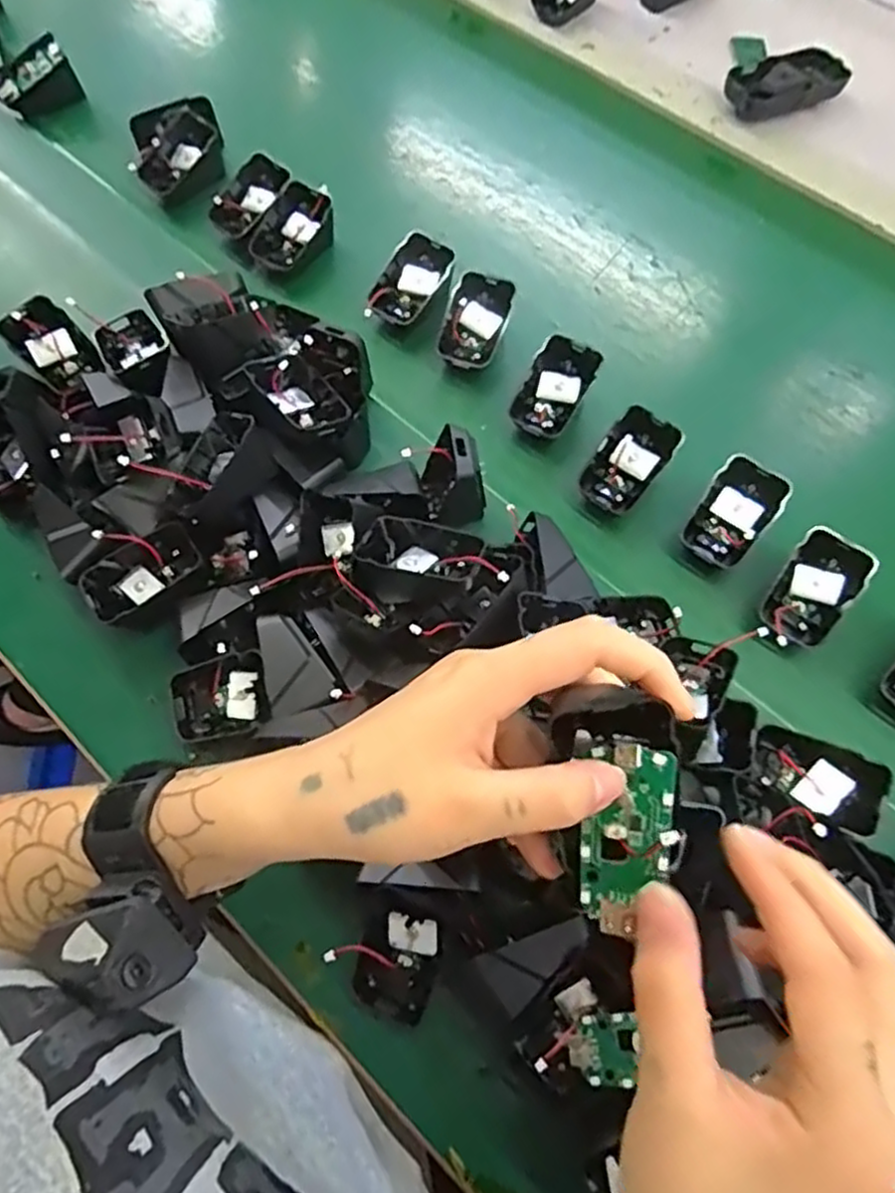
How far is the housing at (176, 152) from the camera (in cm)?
59.7
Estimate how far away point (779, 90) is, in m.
0.626
